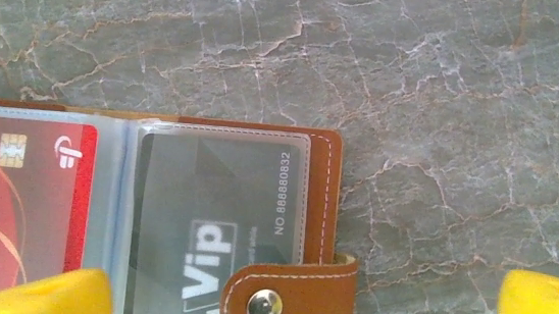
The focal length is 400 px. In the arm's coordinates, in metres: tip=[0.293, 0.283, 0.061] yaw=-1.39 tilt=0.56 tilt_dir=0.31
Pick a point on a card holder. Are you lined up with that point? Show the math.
Card holder: at (315, 290)
Spot straight below the gripper: (312, 269)
Error right in the image ≈ 0.001 m
Error up in the image ≈ -0.005 m
Image right, in the arm's axes = (cos(yaw), sin(yaw)) = (cos(-1.39), sin(-1.39)) = (0.180, -0.984)
Image up, in the arm's axes = (-sin(yaw), cos(yaw)) = (0.984, 0.180)
Move = error right × image right + error up × image up = 0.001 × (0.180, -0.984) + (-0.005) × (0.984, 0.180) = (-0.005, -0.002) m
New position = tip + move = (0.293, 0.283) + (-0.005, -0.002) = (0.288, 0.281) m
Length of the move = √((-0.005)² + (-0.002)²) = 0.005 m
Lined up (within 0.02 m)? 0.005 < 0.02, so yes
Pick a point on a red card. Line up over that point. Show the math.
Red card: at (34, 165)
Spot straight below the gripper: (312, 269)
Error right in the image ≈ -0.090 m
Error up in the image ≈ 0.031 m
Image right, in the arm's axes = (cos(yaw), sin(yaw)) = (cos(-1.39), sin(-1.39)) = (0.180, -0.984)
Image up, in the arm's axes = (-sin(yaw), cos(yaw)) = (0.984, 0.180)
Move = error right × image right + error up × image up = -0.090 × (0.180, -0.984) + 0.031 × (0.984, 0.180) = (0.014, 0.094) m
New position = tip + move = (0.293, 0.283) + (0.014, 0.094) = (0.307, 0.377) m
Length of the move = √(0.014² + 0.094²) = 0.095 m
Already lined up (within 0.02 m)? 0.095 ≥ 0.02, so no
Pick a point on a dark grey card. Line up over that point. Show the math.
Dark grey card: at (220, 204)
Spot straight below the gripper: (312, 269)
Error right in the image ≈ -0.029 m
Error up in the image ≈ 0.019 m
Image right, in the arm's axes = (cos(yaw), sin(yaw)) = (cos(-1.39), sin(-1.39)) = (0.180, -0.984)
Image up, in the arm's axes = (-sin(yaw), cos(yaw)) = (0.984, 0.180)
Move = error right × image right + error up × image up = -0.029 × (0.180, -0.984) + 0.019 × (0.984, 0.180) = (0.013, 0.032) m
New position = tip + move = (0.293, 0.283) + (0.013, 0.032) = (0.306, 0.315) m
Length of the move = √(0.013² + 0.032²) = 0.035 m
Already lined up (within 0.02 m)? 0.035 ≥ 0.02, so no
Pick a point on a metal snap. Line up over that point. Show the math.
Metal snap: at (265, 303)
Spot straight below the gripper: (312, 269)
Error right in the image ≈ -0.013 m
Error up in the image ≈ -0.008 m
Image right, in the arm's axes = (cos(yaw), sin(yaw)) = (cos(-1.39), sin(-1.39)) = (0.180, -0.984)
Image up, in the arm's axes = (-sin(yaw), cos(yaw)) = (0.984, 0.180)
Move = error right × image right + error up × image up = -0.013 × (0.180, -0.984) + (-0.008) × (0.984, 0.180) = (-0.010, 0.011) m
New position = tip + move = (0.293, 0.283) + (-0.010, 0.011) = (0.283, 0.294) m
Length of the move = √((-0.010)² + 0.011²) = 0.015 m
Already lined up (within 0.02 m)? 0.015 < 0.02, so yes
